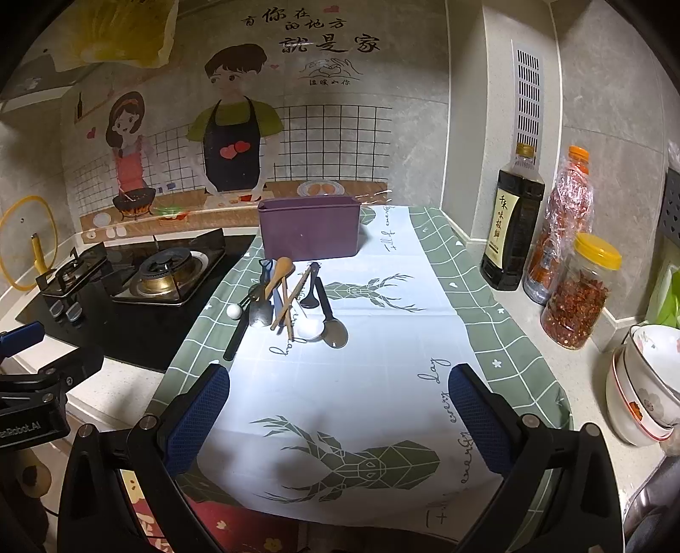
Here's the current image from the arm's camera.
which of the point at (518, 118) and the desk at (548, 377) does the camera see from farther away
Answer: point at (518, 118)
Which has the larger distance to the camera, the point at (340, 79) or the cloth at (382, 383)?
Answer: point at (340, 79)
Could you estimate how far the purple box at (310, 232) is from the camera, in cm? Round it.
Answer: 47
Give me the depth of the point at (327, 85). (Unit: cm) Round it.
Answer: 47
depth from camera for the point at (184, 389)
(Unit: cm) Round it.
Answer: 24
